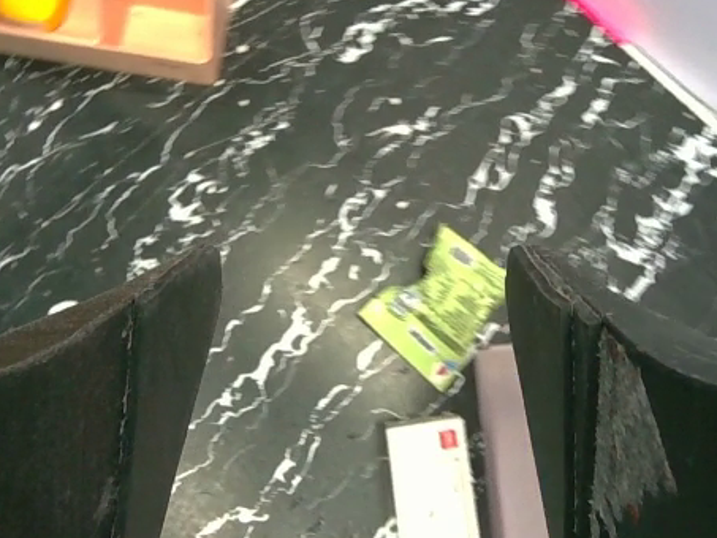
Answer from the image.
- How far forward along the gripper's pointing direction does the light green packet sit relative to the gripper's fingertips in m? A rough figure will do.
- Roughly 0.14m ahead of the tips.
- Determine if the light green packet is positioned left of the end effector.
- No
